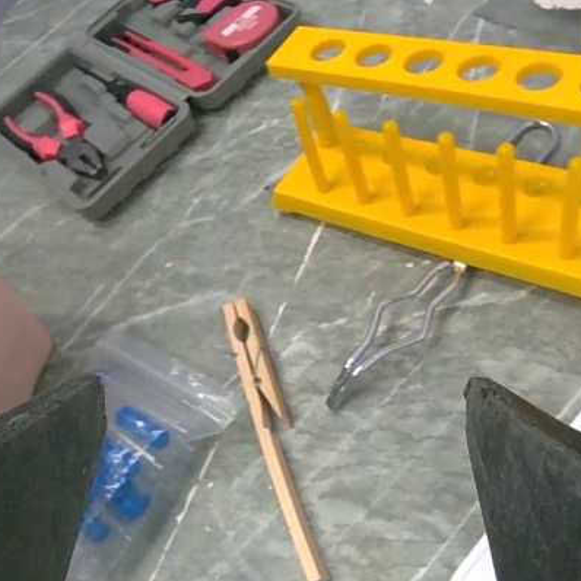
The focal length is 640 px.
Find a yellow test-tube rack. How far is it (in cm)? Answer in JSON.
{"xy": [438, 212], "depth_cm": 37.9}
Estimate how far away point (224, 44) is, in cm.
52.3
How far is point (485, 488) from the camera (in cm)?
13.1
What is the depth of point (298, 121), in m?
0.378
